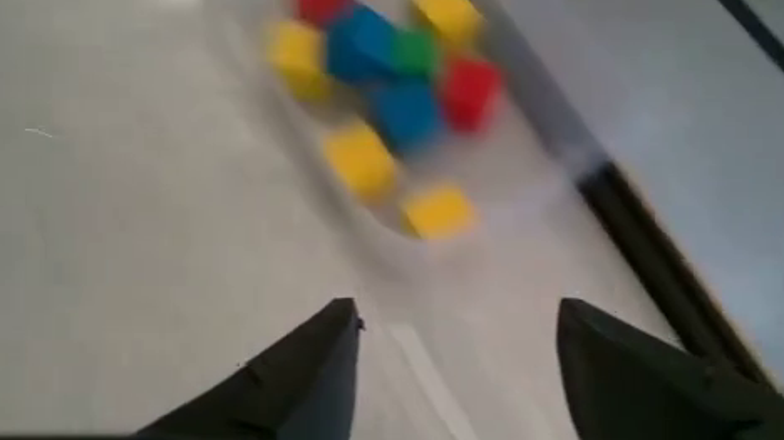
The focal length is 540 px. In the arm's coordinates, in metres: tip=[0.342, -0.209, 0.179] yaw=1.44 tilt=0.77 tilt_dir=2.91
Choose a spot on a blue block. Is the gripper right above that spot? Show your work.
Blue block: pixel (406, 111)
Where the gripper would land: (388, 412)
Gap right in the picture ~ 0.006 m
Gap up in the picture ~ 0.155 m
Picture right, in the arm's axes = (cos(yaw), sin(yaw)) = (cos(1.44), sin(1.44)) = (0.130, 0.991)
Picture up, in the arm's axes = (-sin(yaw), cos(yaw)) = (-0.991, 0.130)
Move = gap right * picture right + gap up * picture up = 0.006 * (0.130, 0.991) + 0.155 * (-0.991, 0.130) = (-0.153, 0.026) m
Goal = tip + move = (0.342, -0.209) + (-0.153, 0.026) = (0.189, -0.183) m
Distance to move = sqrt((-0.153)**2 + 0.026**2) = 0.155 m
Lined up (within 0.02 m)? 0.155 >= 0.02, so no
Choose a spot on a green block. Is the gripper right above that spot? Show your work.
Green block: pixel (412, 47)
Where the gripper would land: (388, 412)
Gap right in the picture ~ 0.010 m
Gap up in the picture ~ 0.194 m
Picture right, in the arm's axes = (cos(yaw), sin(yaw)) = (cos(1.44), sin(1.44)) = (0.130, 0.991)
Picture up, in the arm's axes = (-sin(yaw), cos(yaw)) = (-0.991, 0.130)
Move = gap right * picture right + gap up * picture up = 0.010 * (0.130, 0.991) + 0.194 * (-0.991, 0.130) = (-0.191, 0.035) m
Goal = tip + move = (0.342, -0.209) + (-0.191, 0.035) = (0.151, -0.174) m
Distance to move = sqrt((-0.191)**2 + 0.035**2) = 0.194 m
Lined up (within 0.02 m)? 0.194 >= 0.02, so no
